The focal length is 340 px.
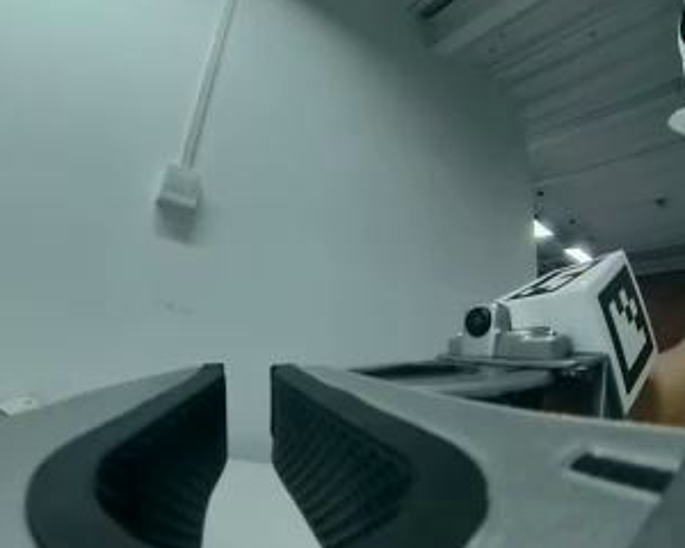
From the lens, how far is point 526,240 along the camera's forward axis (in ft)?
6.23

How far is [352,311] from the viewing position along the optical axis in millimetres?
1034

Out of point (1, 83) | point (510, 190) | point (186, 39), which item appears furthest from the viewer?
point (510, 190)

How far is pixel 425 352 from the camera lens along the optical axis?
1251 millimetres

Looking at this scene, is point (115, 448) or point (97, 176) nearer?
point (115, 448)

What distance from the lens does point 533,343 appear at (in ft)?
0.59

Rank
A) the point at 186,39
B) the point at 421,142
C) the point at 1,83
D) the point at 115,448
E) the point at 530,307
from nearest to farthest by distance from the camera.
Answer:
the point at 115,448 → the point at 530,307 → the point at 1,83 → the point at 186,39 → the point at 421,142

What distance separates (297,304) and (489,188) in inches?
48.36

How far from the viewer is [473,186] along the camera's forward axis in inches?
61.43

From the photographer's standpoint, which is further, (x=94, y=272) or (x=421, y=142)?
(x=421, y=142)

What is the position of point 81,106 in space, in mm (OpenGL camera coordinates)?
(-567, 360, -553)

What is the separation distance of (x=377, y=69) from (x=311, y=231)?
741 mm

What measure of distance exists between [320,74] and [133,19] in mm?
606

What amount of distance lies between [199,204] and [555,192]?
11.764 feet

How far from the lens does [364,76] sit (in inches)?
44.81

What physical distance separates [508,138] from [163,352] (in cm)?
205.1

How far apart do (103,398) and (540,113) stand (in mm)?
2769

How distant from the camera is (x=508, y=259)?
1729 millimetres

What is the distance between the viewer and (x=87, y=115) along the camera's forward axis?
565mm

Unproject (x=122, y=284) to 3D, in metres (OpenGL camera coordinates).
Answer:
(-0.451, -0.037, -0.626)

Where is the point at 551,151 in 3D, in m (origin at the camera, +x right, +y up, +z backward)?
(1.721, 0.897, -2.595)

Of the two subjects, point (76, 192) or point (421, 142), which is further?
point (421, 142)

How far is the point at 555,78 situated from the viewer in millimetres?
1832
